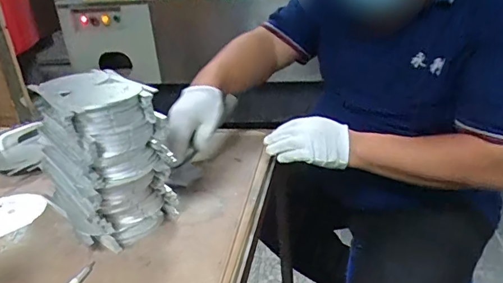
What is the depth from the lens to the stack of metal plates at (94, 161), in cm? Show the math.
Edge pixels: (78, 73), (117, 252)
Real size across the view ≈ 25.8 cm
Apparent size = √((117 - 78)² + (252 - 73)²) = 183 px
Focal length ≈ 450 px
Depth = focal length · real size / apparent size = 450 · 25.8 / 183 = 63.4 cm
